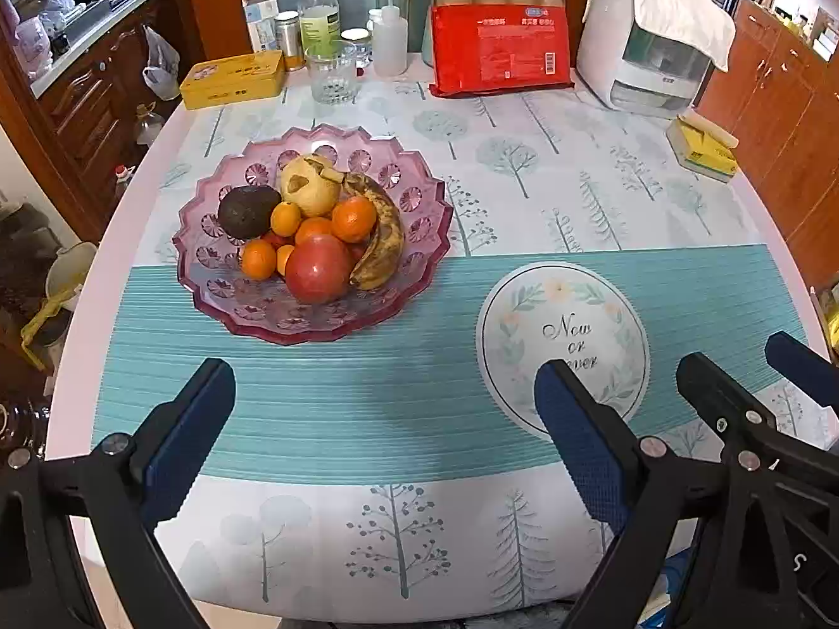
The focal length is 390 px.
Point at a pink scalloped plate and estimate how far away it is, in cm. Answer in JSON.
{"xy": [250, 308], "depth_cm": 34.4}
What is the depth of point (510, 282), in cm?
40.6
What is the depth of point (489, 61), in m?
0.567
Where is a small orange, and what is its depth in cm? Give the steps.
Position in the image: (356, 214)
Endpoints: (335, 207), (371, 229)
Size in pixels = sqrt((371 - 335)**2 + (229 - 207)**2) = 42 px
Real size ~ 4.0 cm
Depth = focal length * real size / size in pixels = 390 * 4.0 / 42 = 37.1 cm
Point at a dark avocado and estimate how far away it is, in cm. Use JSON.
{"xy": [243, 214], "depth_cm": 37.1}
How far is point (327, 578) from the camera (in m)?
0.237
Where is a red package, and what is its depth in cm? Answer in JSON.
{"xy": [489, 48], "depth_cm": 55.5}
